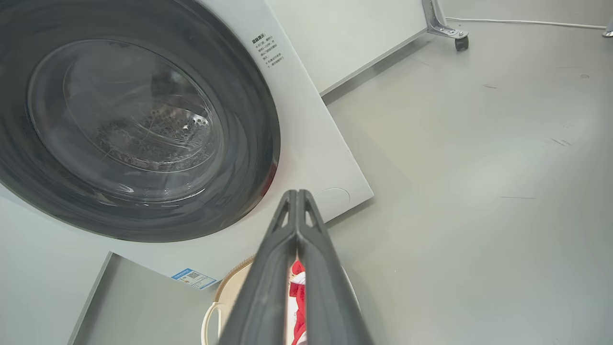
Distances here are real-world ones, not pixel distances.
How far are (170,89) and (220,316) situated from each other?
445 millimetres

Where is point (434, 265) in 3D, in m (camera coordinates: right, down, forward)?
(0.244, 0.177, 0.434)

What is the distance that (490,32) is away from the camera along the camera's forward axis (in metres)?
0.777

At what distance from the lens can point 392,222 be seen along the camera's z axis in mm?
530

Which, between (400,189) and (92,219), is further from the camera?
(400,189)

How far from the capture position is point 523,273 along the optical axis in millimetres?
358

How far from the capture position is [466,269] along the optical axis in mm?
404

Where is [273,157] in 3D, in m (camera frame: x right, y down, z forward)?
(-0.053, -0.023, 0.402)

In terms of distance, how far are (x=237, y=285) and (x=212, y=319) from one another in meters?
0.080

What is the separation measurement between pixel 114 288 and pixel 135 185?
34.17 inches

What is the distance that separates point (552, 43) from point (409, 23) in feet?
1.446

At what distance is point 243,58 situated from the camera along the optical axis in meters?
0.303

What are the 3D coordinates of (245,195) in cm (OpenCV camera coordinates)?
(-11.1, 4.6, 44.0)

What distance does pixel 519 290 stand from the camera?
0.348 meters

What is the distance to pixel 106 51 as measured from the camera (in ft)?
1.000

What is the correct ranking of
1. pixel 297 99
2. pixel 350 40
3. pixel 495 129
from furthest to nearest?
pixel 350 40, pixel 495 129, pixel 297 99

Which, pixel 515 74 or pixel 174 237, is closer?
pixel 174 237

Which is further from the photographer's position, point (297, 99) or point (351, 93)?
point (351, 93)

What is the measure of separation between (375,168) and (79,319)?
46.94 inches

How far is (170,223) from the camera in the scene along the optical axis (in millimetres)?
460

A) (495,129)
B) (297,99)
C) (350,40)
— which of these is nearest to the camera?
(297,99)

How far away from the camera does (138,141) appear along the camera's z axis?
41.6 centimetres

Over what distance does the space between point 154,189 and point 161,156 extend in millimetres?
68
